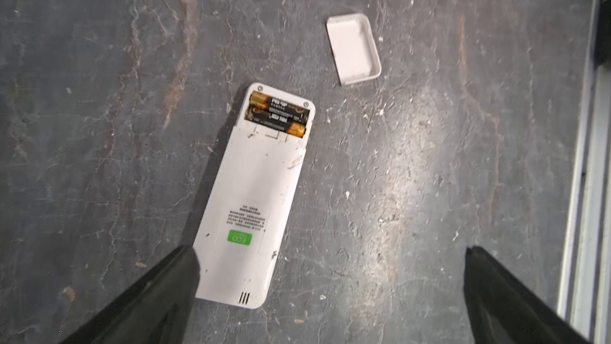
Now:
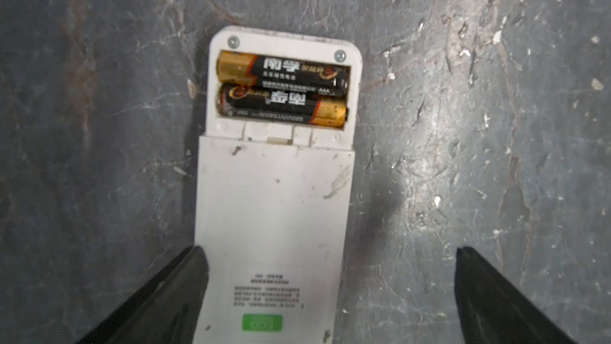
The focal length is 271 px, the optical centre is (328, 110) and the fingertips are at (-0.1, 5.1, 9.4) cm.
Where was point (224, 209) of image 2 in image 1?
[237, 164]
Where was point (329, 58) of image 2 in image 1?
[301, 104]
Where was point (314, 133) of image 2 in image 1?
[288, 137]
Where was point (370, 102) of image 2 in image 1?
[316, 131]
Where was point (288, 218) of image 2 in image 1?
[267, 176]
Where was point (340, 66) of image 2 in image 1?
[305, 108]
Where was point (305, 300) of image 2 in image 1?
[266, 227]
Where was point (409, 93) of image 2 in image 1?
[337, 131]
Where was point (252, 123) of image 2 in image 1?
[259, 126]
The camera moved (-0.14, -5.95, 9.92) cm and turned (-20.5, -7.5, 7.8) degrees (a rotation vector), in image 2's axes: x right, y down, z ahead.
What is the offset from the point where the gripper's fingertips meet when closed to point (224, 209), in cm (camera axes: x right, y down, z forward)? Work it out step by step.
In image 1: (237, 164)
Lens distortion: small
With the camera's turn undone = (237, 164) rotated by (20.5, 7.5, -7.8) degrees = (277, 75)
Parallax in y = 75 - 209 = -134 px
Pixels from centre = 75 - 110 = -35 px
Depth = (focal length * move down - pixels from centre * move ahead) / parallax = (271 * (-5.95) - (-35) * 9.92) / (-134) = (-1612.45 - (-347.2)) / (-134) = -1265.25 / (-134) = 9.4 cm
Right of the camera ~ -3.6 cm
Down from the camera ~ 3.2 cm
From the fingertips = (right, down, depth) - fingertips = (-3.6, 3.2, 9.4) - (-0.1, 5.1, 9.4) = (-3.5, -1.9, 0.0) cm
If I closed now, would that point be between the fingertips? maybe
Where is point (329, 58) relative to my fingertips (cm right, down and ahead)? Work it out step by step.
In image 1: (301, 104)
Lens distortion: small
With the camera's turn undone = (301, 104) rotated by (20.5, 7.5, -7.8) degrees = (329, 4)
Parallax in y = 4 - 58 = -54 px
Pixels from centre = 4 - 110 = -106 px
Depth = (focal length * move down - pixels from centre * move ahead) / parallax = (271 * (-5.95) - (-106) * 9.92) / (-54) = (-1612.45 - (-1051.52)) / (-54) = -560.93 / (-54) = 10.4 cm
Right of the camera = (x - centre x) * depth / focal length = (329 - 328) * 10.4 / 271 = 0.0 cm
Down from the camera = (y - centre y) * depth / focal length = (58 - 110) * 10.4 / 271 = -2.0 cm
From the fingertips = (right, down, depth) - fingertips = (0.0, -2.0, 10.4) - (-0.1, 5.1, 9.4) = (0.1, -7.1, 1.0) cm
If I closed now, would that point be between the fingertips? no
